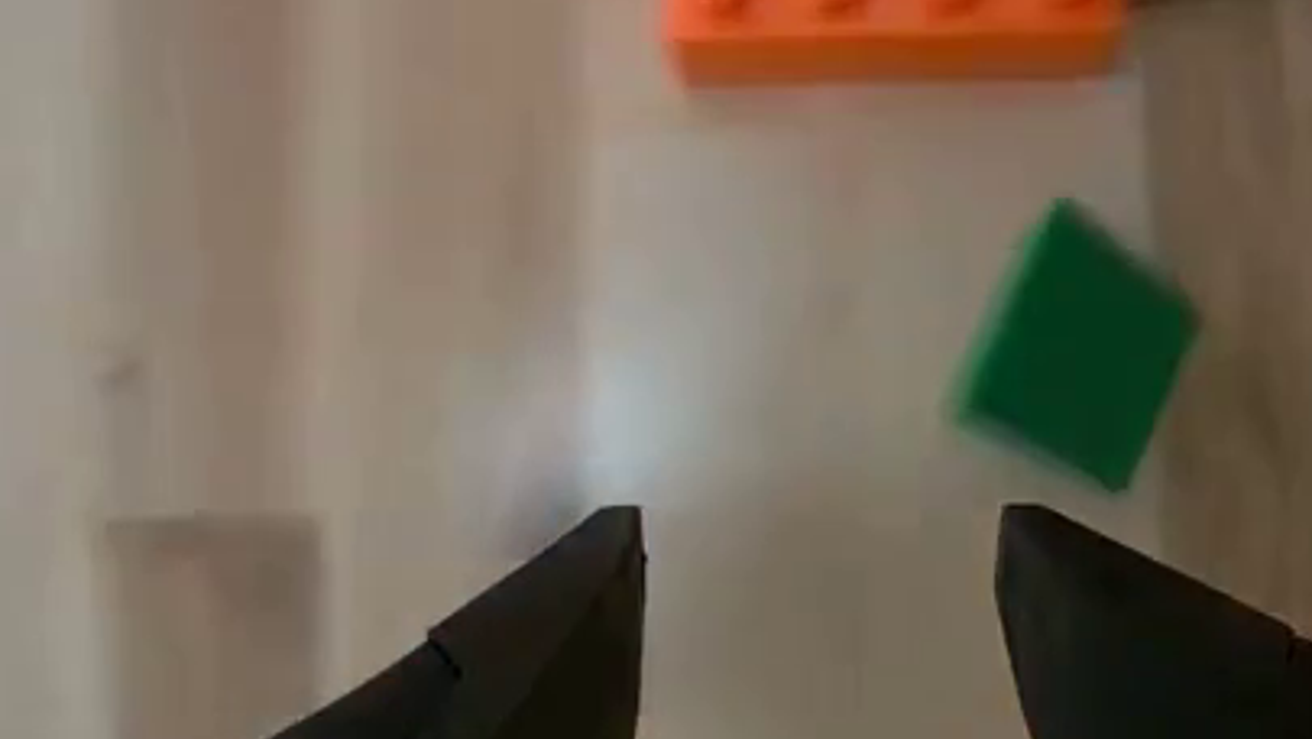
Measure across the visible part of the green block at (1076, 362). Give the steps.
Real size ≈ 3.0 cm
Opposite edges: (1033, 452), (1130, 253)
Apparent size = √((1130 − 1033)² + (452 − 253)²) = 221 px
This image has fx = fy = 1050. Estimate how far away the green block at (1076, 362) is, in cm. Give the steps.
Depth = focal length × real size / apparent size = 1050 × 3.0 / 221 = 14.3 cm
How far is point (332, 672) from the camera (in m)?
0.17
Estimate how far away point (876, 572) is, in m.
0.16
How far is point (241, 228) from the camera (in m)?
0.17
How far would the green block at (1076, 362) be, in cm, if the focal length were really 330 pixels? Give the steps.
Depth = focal length × real size / apparent size = 330 × 3.0 / 221 = 4.5 cm
